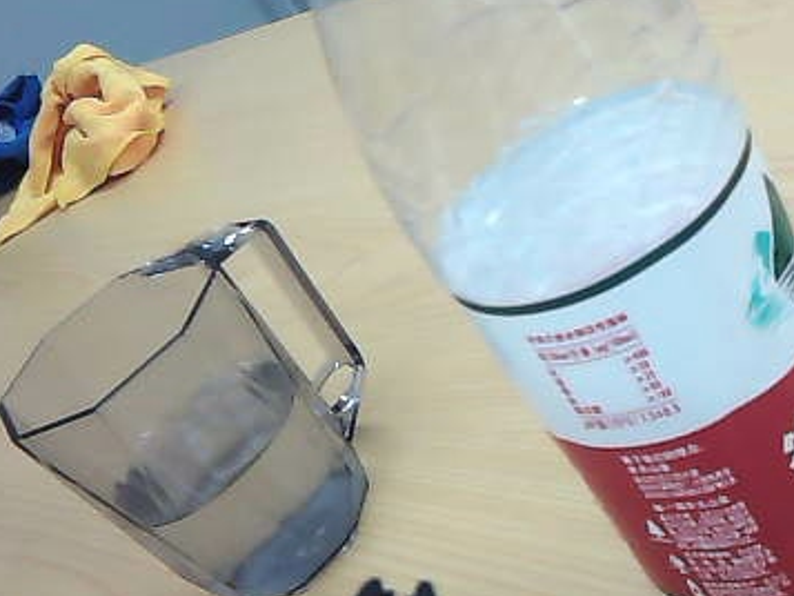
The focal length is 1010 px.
Input: If you cut out the bottle @ [619, 239] and the mug and pasted them in a row keeping their left-to-right order, which would be leftmost, the mug or the bottle @ [619, 239]?
Output: the mug
Input: Suppose scene points in front of the lens get negative z values. Which object's z is the maximum of the two, the mug or the bottle @ [619, 239]?
Output: the bottle
Input: In a swap of the mug and the bottle @ [619, 239], is the mug's trip across the image toward the right or left?
Output: right
Input: Would the left arm have the shorter reach to the yellow cloth @ [92, 127], if arms stood at the photo's left and right edges?
Output: yes
Input: Relative to the mug, does the bottle @ [619, 239] belong to the background or the foreground of the shot?
Output: the foreground
Input: If fog creeps into the image from the bottom edge, which of the mug or the bottle @ [619, 239] is swallowed first?
Output: the mug
